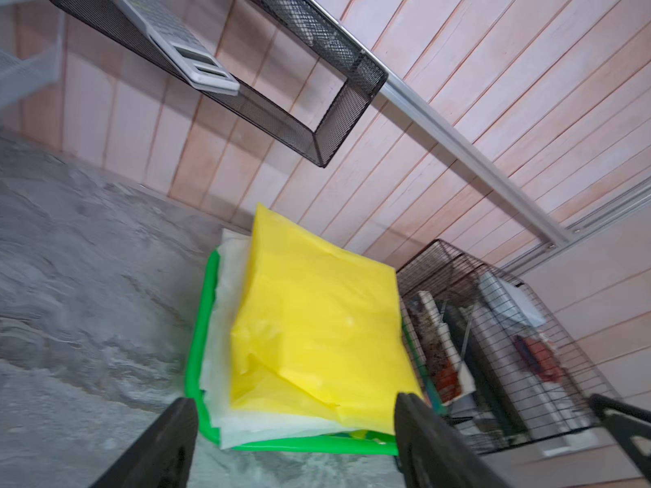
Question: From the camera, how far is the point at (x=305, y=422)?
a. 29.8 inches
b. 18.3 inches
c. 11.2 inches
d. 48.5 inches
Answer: c

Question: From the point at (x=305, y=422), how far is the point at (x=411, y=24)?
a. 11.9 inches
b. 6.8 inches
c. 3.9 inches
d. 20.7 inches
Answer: d

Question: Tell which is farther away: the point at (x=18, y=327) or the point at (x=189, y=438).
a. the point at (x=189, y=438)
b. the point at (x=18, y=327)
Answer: b

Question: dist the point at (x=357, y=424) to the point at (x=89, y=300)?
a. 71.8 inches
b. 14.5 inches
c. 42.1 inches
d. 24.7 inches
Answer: b

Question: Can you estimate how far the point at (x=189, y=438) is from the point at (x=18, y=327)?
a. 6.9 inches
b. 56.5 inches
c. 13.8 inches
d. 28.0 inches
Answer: c

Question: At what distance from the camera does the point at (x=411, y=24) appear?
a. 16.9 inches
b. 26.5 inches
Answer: a

